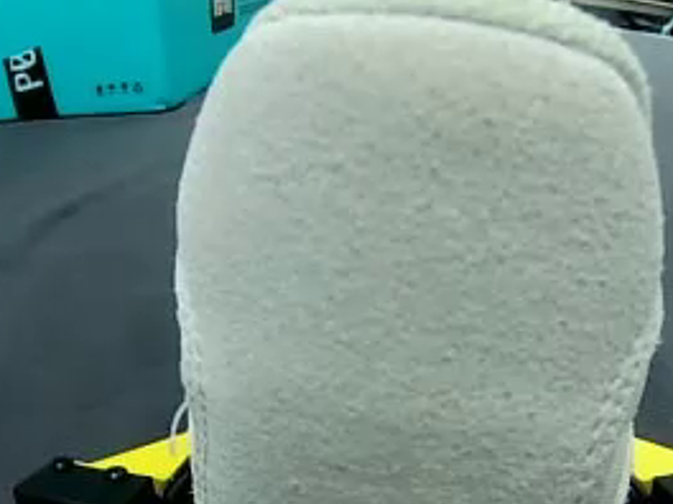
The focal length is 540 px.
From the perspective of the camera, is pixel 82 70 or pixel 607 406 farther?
pixel 82 70

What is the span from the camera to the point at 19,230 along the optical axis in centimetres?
26.6

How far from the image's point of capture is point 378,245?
51 millimetres

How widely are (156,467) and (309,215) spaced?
60 mm

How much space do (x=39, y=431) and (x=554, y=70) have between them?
0.571 ft

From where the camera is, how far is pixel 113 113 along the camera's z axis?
0.440 metres

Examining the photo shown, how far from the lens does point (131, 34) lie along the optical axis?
15.67 inches

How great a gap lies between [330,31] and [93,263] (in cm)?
21.7

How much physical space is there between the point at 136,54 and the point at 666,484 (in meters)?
0.453

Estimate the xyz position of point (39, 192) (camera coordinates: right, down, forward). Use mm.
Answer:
(-192, -36, 308)

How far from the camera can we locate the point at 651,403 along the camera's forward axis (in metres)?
0.143

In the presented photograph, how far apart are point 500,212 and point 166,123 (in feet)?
1.304

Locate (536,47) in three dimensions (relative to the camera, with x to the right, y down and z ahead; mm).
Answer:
(19, -20, 47)

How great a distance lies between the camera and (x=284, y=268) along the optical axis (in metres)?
0.054

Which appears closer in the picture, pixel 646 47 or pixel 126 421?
pixel 126 421

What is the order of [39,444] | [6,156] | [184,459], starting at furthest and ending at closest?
[6,156]
[39,444]
[184,459]

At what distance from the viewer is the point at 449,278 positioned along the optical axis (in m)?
0.051

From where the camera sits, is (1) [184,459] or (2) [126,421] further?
(2) [126,421]

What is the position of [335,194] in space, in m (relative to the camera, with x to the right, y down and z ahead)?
(0.000, -0.006, 0.052)

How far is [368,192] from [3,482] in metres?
0.154

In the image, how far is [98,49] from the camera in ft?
1.346

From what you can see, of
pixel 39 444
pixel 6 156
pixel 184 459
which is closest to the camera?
pixel 184 459

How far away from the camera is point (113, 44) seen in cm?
40.5
